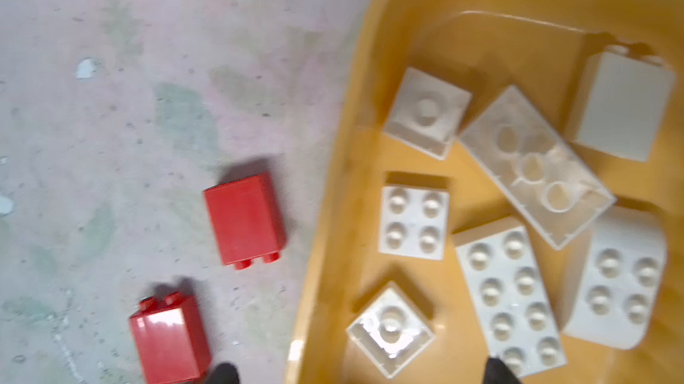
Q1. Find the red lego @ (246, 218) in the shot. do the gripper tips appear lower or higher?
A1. The gripper tips are lower in the shot.

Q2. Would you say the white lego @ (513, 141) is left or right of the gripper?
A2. With respect to the fingers, the white lego @ (513, 141) is located on the right.

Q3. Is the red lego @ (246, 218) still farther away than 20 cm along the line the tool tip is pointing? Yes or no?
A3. no

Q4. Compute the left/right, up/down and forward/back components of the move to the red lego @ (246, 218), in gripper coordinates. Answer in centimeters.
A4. In the gripper frame, the offset from the fingertips to the red lego @ (246, 218) is 5.2 cm to the left, 3.3 cm down and 10.6 cm forward.

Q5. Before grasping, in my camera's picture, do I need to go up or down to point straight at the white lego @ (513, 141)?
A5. To aim directly at the white lego @ (513, 141), the end effector must shift, in its own camera frame, up.

